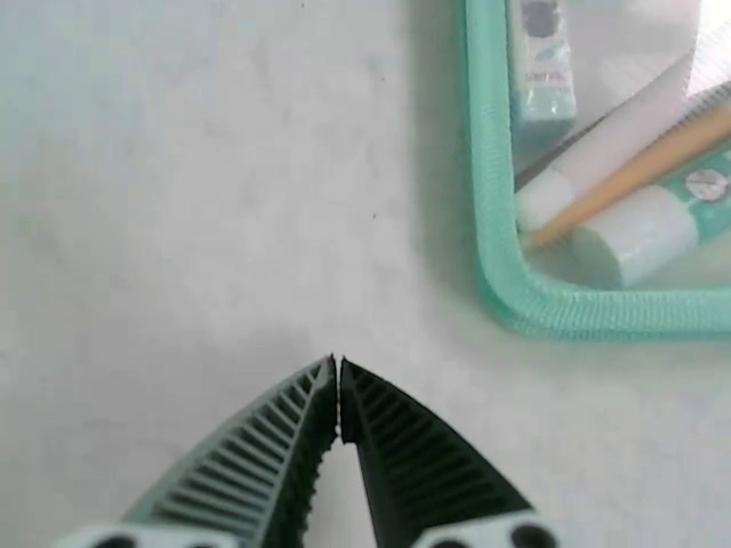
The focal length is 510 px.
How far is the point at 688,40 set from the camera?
0.193 metres

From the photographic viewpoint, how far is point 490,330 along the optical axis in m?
0.173

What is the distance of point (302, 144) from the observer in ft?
0.612

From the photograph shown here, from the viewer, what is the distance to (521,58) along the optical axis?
0.179 metres

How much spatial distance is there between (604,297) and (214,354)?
12.7 centimetres

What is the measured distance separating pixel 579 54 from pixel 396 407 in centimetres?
15.8

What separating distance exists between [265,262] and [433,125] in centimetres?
7.7

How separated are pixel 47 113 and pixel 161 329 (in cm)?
9.3

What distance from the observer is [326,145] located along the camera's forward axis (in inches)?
7.34

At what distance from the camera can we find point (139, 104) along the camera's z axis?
191 millimetres

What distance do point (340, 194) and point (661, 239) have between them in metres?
0.105

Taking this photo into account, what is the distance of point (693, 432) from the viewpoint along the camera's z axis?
16.6 centimetres

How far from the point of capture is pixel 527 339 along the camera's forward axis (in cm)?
17.3

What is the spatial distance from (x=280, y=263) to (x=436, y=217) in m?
0.057

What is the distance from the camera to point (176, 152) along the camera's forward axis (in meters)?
0.187

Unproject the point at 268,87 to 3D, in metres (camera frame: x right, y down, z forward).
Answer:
(-0.036, -0.069, 0.191)

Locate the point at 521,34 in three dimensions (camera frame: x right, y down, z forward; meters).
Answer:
(0.054, -0.084, 0.180)

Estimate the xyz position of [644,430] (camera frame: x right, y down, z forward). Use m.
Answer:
(0.090, 0.050, 0.167)
